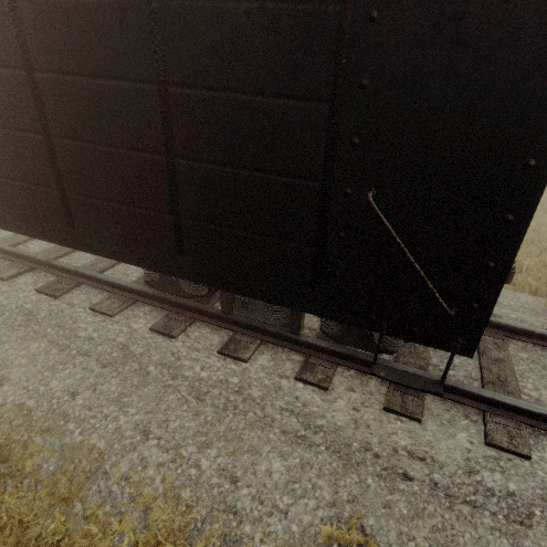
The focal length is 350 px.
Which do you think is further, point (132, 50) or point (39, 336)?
point (39, 336)

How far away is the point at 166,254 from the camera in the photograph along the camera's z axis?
138 inches

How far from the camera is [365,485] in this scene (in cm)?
303

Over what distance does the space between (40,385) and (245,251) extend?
282cm

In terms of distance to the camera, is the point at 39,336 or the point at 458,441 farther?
the point at 39,336

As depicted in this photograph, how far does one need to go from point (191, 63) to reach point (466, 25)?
1758mm

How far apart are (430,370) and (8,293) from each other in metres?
5.79

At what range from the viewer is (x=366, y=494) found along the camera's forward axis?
2961 mm

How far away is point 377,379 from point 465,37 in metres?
3.24

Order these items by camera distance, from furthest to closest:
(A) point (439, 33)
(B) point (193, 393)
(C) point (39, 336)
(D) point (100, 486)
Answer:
(C) point (39, 336)
(B) point (193, 393)
(D) point (100, 486)
(A) point (439, 33)

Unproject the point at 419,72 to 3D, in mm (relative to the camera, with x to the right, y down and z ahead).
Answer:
(851, -1160, 2020)

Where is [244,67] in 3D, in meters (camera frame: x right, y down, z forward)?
(-0.18, -1.37, 2.43)

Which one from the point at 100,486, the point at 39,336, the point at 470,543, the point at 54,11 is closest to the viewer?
the point at 470,543

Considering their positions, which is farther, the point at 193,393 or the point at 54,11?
the point at 193,393

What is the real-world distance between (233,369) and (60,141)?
9.18 feet

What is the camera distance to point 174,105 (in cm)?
277

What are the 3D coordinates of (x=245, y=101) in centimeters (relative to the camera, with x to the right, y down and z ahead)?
(-18, -120, 253)

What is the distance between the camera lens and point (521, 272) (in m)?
7.69

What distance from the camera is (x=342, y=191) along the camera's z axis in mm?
2511

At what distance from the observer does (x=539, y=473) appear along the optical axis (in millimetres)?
2958

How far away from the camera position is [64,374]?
4144mm

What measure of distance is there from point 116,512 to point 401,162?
3569 millimetres

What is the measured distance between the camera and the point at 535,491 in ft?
9.35
